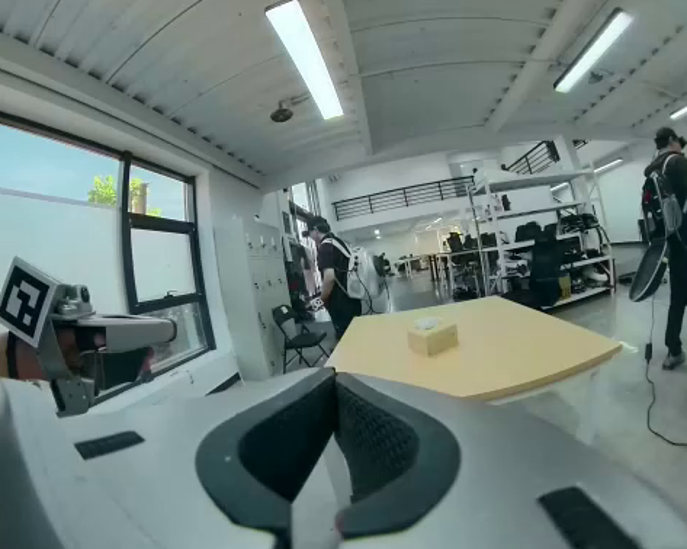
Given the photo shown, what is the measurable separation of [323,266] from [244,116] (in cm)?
178.8

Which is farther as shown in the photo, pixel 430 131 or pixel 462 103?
pixel 430 131

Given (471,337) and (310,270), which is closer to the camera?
(471,337)

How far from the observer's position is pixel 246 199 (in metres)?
2.99

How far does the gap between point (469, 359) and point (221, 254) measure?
8.031 feet

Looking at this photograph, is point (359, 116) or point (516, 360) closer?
point (516, 360)

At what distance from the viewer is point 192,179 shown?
2.26m

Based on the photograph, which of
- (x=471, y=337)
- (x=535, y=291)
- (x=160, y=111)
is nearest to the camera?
(x=471, y=337)

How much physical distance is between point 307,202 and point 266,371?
4.03m

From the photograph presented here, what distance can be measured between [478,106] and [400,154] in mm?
1257

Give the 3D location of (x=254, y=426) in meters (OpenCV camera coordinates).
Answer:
(-0.030, 0.053, 0.064)

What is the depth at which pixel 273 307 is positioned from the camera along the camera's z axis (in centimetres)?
257.1

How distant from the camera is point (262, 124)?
6.706 feet

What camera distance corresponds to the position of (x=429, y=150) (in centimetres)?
280.6

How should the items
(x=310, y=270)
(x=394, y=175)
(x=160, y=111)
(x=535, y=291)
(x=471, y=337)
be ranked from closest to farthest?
(x=471, y=337) → (x=160, y=111) → (x=535, y=291) → (x=310, y=270) → (x=394, y=175)

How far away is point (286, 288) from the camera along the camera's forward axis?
2963 mm

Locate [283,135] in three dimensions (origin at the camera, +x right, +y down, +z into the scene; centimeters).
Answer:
(-73.2, -170.9, 236.8)

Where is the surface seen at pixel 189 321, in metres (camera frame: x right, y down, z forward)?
(-1.770, 0.561, 2.204)

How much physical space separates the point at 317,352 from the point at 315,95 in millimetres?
2826

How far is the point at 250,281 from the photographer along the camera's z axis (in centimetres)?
220.5

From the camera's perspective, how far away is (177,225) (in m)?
2.09

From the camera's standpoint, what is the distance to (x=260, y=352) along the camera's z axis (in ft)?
7.32

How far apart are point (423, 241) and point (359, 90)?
4.18 meters
